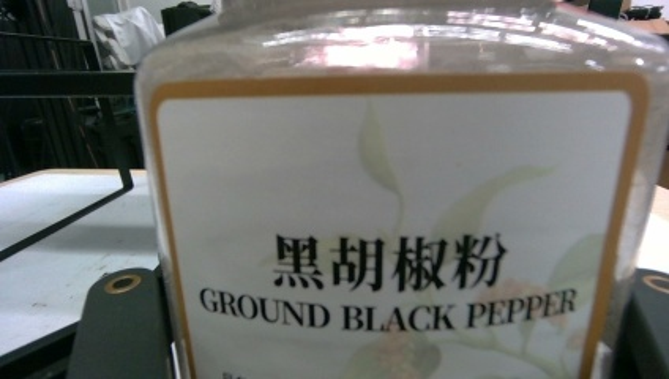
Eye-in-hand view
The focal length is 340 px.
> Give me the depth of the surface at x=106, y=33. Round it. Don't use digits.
Eighty-seven inches
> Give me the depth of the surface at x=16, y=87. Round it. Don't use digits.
Eight inches
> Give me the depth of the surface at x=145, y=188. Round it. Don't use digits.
Eighteen inches
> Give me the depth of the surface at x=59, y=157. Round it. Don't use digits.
Fifty-two inches
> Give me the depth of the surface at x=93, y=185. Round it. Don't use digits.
Eighteen inches
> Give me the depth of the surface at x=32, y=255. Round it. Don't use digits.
Twelve inches
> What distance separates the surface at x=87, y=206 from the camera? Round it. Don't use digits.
Sixteen inches
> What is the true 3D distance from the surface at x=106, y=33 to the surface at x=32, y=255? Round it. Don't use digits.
Ninety-nine inches
